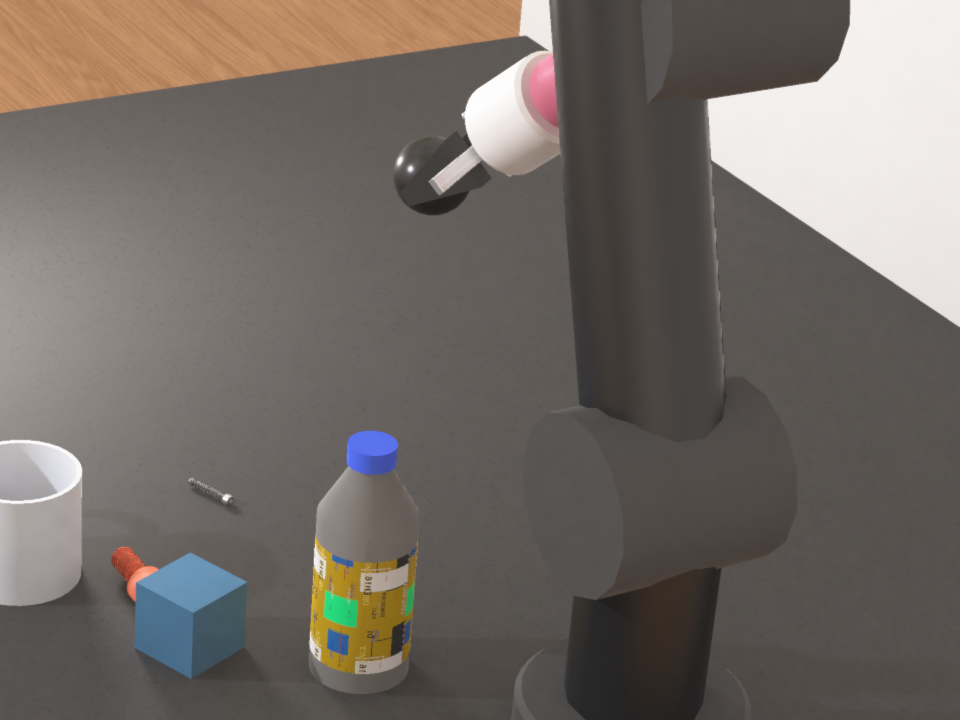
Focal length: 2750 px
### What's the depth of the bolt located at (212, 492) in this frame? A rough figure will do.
189 cm or so.

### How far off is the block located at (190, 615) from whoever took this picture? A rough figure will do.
Maybe 168 cm.

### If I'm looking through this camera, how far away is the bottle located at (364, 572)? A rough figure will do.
The camera is 166 cm from the bottle located at (364, 572).

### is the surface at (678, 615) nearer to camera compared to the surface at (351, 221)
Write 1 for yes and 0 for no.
1

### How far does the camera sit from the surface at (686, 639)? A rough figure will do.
That's 160 cm.

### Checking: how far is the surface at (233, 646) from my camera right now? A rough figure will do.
Around 172 cm.

